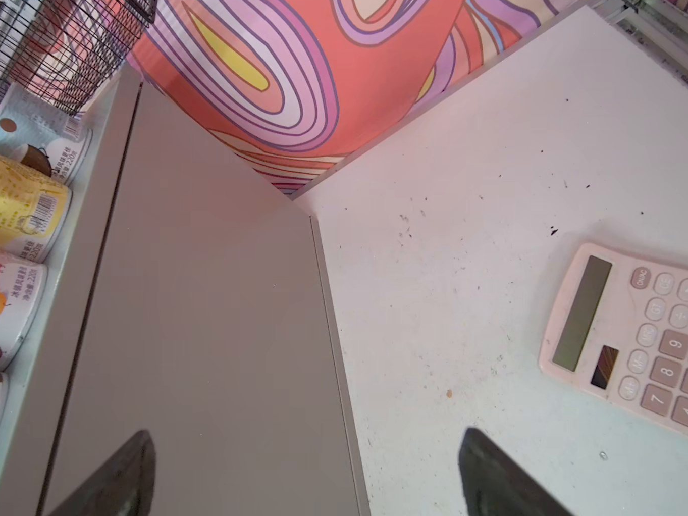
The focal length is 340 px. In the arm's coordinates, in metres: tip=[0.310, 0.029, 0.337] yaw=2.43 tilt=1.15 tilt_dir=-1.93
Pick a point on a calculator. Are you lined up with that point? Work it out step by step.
Calculator: at (682, 342)
Going straight down, the gripper lands at: (512, 468)
Error right in the picture ≈ 0.146 m
Error up in the picture ≈ 0.076 m
Picture right, in the arm's axes = (cos(yaw), sin(yaw)) = (cos(2.43), sin(2.43)) = (-0.757, 0.653)
Picture up, in the arm's axes = (-sin(yaw), cos(yaw)) = (-0.653, -0.757)
Move = error right × picture right + error up × picture up = 0.146 × (-0.757, 0.653) + 0.076 × (-0.653, -0.757) = (-0.160, 0.038) m
Target = tip + move = (0.310, 0.029) + (-0.160, 0.038) = (0.150, 0.067) m
Length of the move = √((-0.160)² + 0.038²) = 0.164 m
Lined up (within 0.02 m)? 0.164 ≥ 0.02, so no
